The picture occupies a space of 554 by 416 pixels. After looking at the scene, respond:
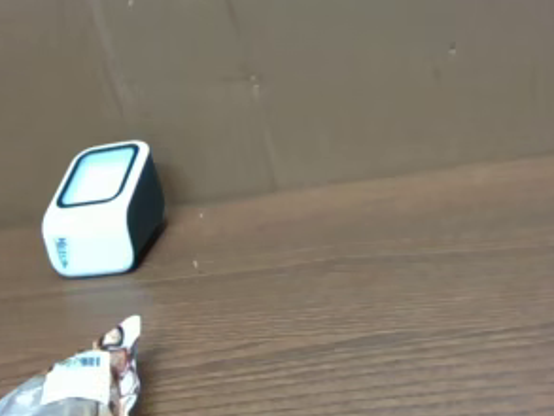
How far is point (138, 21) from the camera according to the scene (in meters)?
0.613

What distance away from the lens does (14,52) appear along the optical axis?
2.156 ft

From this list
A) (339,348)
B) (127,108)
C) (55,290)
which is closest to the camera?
(339,348)

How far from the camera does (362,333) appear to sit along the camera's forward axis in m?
0.415

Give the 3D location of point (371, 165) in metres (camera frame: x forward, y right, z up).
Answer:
(0.636, 0.097, 0.044)

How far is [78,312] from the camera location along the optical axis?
526 millimetres

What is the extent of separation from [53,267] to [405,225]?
0.355m

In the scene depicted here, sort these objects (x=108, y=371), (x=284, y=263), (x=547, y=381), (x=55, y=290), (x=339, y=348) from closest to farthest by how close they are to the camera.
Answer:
(x=547, y=381), (x=108, y=371), (x=339, y=348), (x=284, y=263), (x=55, y=290)

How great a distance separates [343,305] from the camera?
1.469 feet

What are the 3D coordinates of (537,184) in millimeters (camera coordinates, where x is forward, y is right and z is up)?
(550, 233, 21)

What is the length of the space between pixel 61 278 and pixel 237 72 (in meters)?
0.267

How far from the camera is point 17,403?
0.366 m

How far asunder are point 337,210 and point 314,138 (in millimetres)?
89

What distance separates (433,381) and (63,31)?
19.86 inches

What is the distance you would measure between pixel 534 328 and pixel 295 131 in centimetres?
32.7

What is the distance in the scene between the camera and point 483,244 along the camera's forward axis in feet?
1.574

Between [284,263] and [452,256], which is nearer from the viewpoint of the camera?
[452,256]

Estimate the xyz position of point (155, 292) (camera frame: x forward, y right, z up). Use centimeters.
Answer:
(52.7, -10.4, -7.3)

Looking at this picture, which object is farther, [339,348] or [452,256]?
[452,256]

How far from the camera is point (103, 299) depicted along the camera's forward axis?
1.764ft

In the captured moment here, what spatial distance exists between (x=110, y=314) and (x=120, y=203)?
10.6 centimetres

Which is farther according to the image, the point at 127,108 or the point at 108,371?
the point at 127,108

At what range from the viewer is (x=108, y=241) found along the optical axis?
55.7 cm
